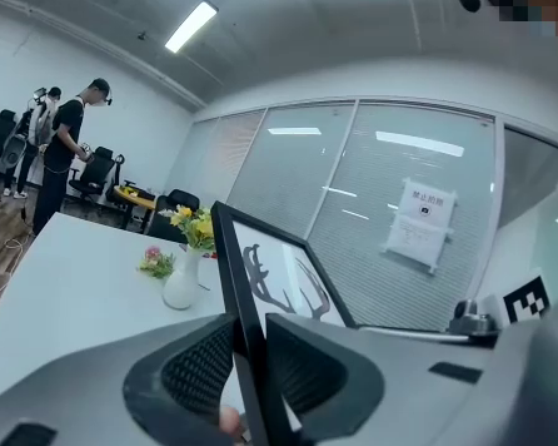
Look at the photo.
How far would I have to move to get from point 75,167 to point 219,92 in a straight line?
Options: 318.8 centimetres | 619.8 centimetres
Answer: 318.8 centimetres
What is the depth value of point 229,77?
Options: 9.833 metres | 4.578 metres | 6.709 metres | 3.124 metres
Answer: 3.124 metres
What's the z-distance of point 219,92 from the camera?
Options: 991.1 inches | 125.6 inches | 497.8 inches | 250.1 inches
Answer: 125.6 inches
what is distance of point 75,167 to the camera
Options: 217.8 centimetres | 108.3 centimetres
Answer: 217.8 centimetres
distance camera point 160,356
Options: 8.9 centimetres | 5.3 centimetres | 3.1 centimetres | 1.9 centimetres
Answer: 5.3 centimetres
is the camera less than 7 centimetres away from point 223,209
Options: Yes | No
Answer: No
